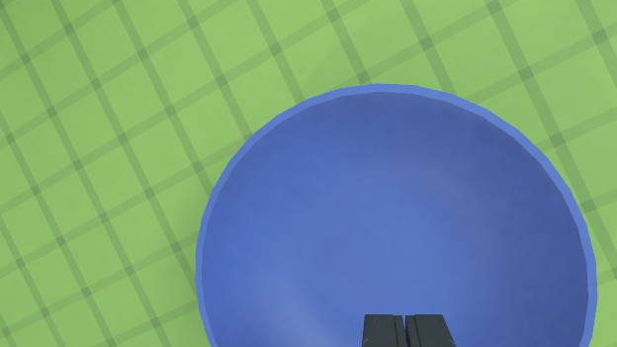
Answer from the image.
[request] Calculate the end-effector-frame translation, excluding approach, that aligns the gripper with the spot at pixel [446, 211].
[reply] 1.1in right and 0.3in up
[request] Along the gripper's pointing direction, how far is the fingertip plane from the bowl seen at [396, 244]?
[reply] 3.3in
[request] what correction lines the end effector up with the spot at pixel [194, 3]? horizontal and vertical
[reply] 3.8in left and 4.1in up
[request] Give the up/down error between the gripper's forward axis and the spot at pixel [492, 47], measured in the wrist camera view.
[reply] 3.1in up
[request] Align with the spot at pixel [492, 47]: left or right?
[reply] Right
